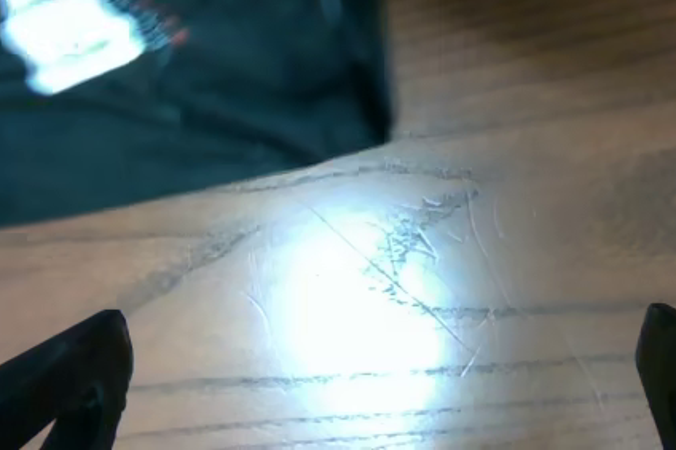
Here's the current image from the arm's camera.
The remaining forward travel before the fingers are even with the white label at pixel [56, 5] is 0.106 meters.
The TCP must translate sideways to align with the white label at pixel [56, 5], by 0.109 meters left.
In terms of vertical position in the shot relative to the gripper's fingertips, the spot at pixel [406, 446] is further down.
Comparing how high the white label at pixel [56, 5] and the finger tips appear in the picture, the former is higher.
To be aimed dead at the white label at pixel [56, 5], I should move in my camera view up.
